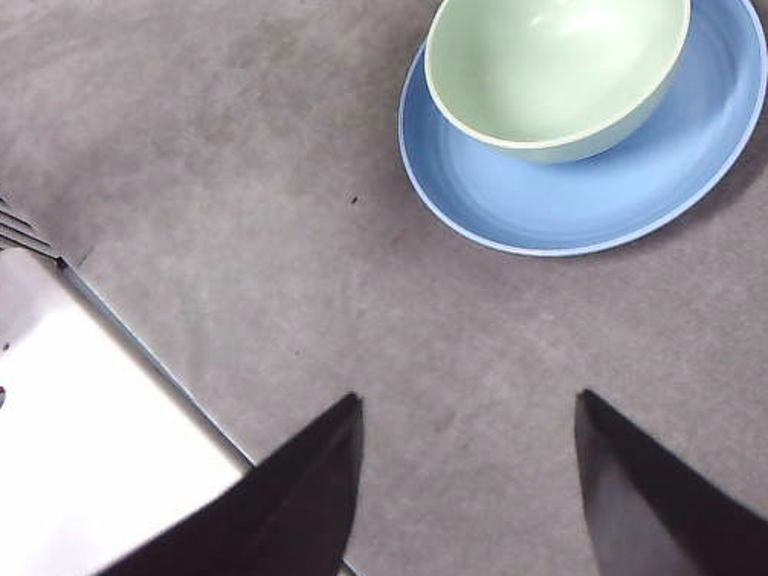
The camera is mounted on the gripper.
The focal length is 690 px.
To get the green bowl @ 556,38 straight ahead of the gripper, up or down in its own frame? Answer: Up
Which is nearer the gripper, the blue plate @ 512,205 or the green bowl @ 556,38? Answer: The blue plate
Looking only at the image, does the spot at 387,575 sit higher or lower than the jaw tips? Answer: Lower
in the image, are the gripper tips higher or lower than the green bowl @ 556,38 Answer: Lower
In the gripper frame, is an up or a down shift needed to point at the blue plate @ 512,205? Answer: Down
